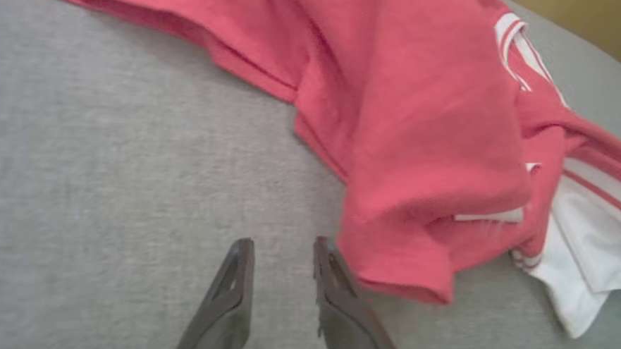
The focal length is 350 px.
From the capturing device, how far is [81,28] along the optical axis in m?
0.15

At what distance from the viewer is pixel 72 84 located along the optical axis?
13.2 centimetres

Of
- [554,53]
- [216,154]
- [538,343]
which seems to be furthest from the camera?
[554,53]

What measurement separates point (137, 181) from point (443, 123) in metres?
0.11

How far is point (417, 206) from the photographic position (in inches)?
4.98

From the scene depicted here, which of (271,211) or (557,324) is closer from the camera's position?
(271,211)

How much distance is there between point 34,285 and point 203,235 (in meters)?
0.06

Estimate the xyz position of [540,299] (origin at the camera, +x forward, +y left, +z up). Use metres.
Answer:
(0.183, -0.122, -0.066)

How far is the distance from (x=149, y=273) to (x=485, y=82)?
0.436 ft

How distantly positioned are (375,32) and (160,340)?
0.13 metres

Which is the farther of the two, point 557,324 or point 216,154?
point 557,324

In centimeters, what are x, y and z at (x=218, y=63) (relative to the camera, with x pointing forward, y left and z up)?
(16.0, 4.2, 5.0)

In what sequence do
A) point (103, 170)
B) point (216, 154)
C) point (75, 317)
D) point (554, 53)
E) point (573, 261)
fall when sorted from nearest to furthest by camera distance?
point (75, 317), point (103, 170), point (216, 154), point (573, 261), point (554, 53)

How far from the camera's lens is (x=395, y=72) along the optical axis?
12.9 centimetres

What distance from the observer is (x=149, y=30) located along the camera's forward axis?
0.16m

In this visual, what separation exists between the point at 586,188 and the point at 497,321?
0.10 metres

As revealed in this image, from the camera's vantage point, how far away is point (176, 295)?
0.11 meters

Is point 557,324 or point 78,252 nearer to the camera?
point 78,252

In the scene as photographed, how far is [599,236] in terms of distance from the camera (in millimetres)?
205

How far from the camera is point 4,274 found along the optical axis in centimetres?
9.3

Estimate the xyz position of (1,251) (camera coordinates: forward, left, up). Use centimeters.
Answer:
(9.6, 9.6, -2.3)

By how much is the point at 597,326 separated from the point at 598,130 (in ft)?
0.36

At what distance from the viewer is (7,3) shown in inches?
5.53
